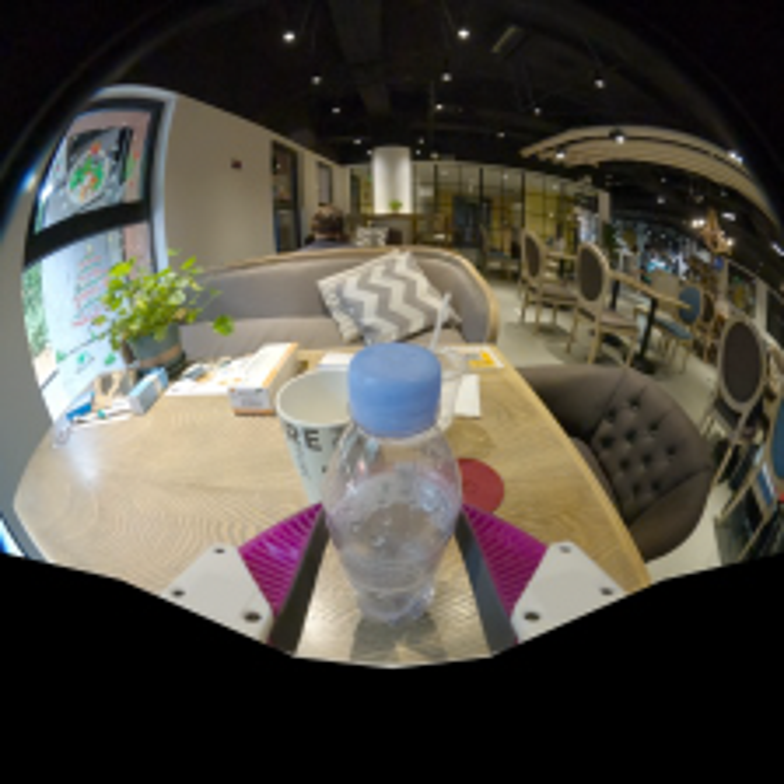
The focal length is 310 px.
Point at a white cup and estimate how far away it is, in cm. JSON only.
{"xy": [323, 393], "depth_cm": 28.8}
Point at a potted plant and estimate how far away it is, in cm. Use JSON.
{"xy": [145, 316], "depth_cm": 45.1}
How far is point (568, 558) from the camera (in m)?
0.083
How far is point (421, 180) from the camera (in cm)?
500.9
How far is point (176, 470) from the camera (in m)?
0.329
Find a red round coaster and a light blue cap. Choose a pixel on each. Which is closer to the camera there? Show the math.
Red round coaster: at (484, 488), depth ≈ 32.4 cm
Light blue cap: at (393, 386), depth ≈ 8.8 cm
Comparison: 8.8 < 32.4
Closer: light blue cap
